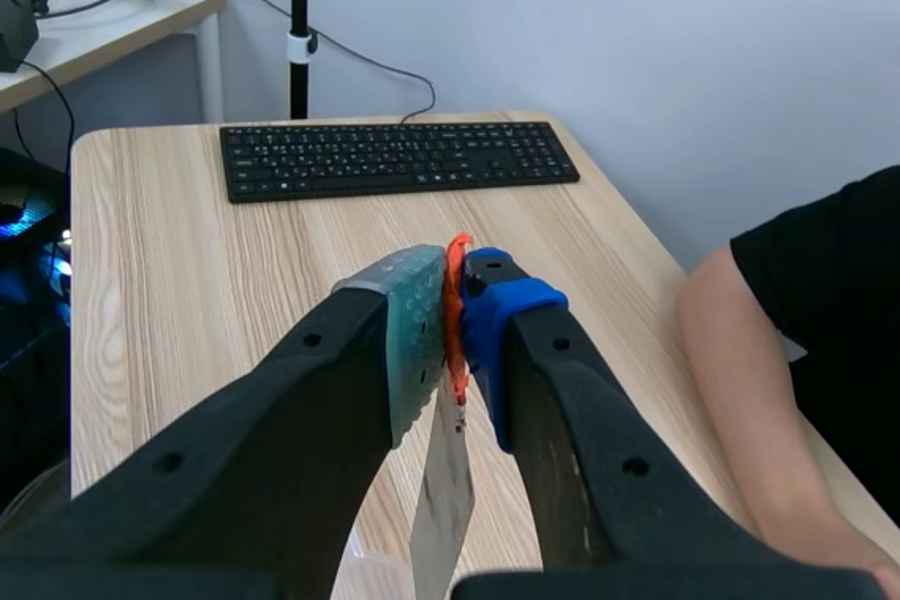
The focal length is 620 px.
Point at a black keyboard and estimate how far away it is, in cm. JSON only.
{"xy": [290, 162], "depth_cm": 67.0}
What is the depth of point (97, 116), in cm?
101.1
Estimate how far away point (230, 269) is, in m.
0.57
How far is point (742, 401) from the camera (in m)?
0.54
